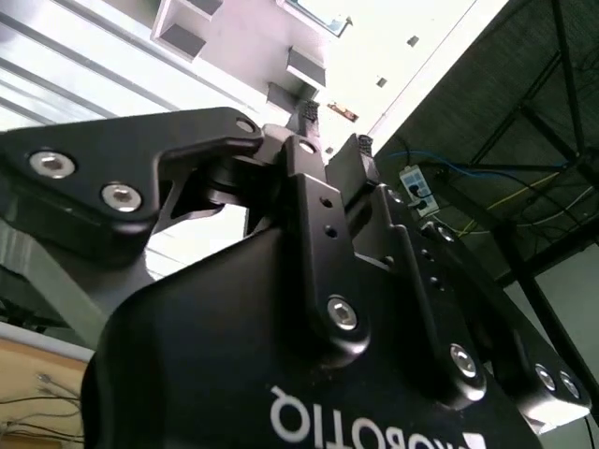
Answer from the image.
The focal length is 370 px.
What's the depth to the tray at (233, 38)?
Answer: The depth is 296 millimetres.
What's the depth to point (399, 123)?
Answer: The depth is 341 millimetres.
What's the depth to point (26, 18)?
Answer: The depth is 290 millimetres.
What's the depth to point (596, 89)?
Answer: The depth is 1126 millimetres.
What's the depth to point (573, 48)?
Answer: The depth is 1050 millimetres.
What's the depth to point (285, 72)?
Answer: The depth is 313 millimetres.
